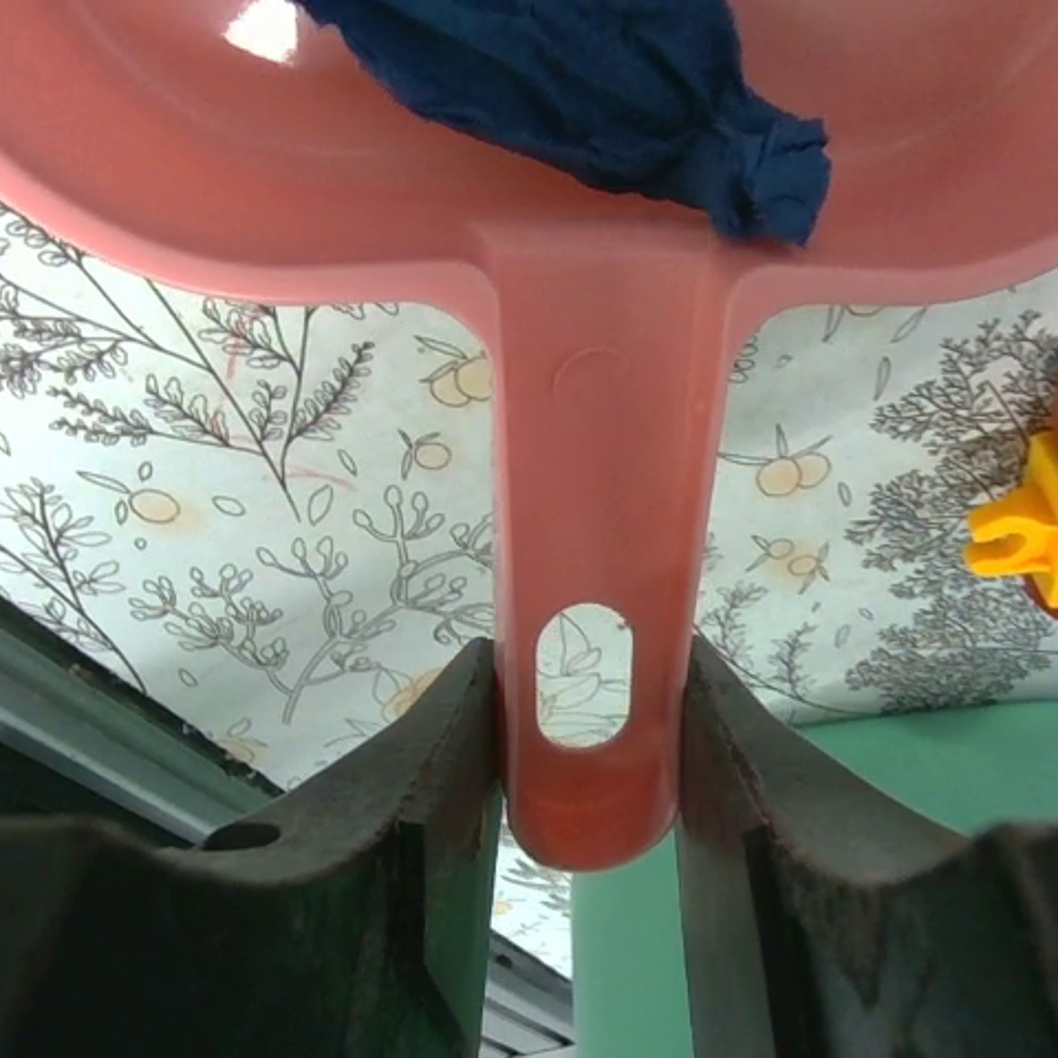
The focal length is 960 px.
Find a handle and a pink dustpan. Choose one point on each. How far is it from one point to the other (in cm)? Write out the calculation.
Handle: at (613, 358), depth: about 10.3 cm
Pink dustpan: at (177, 126), depth: about 10.5 cm
Gap across the image: about 5.5 cm
Depth gap = 10.5 - 10.3 = 0.2 cm
Total distance = sqrt(gap across the image^2 + depth gap^2) = sqrt(5.5^2 + 0.2^2) = 5.5 cm
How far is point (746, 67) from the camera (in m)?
0.119
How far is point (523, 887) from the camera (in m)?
0.336
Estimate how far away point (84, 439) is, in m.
0.169
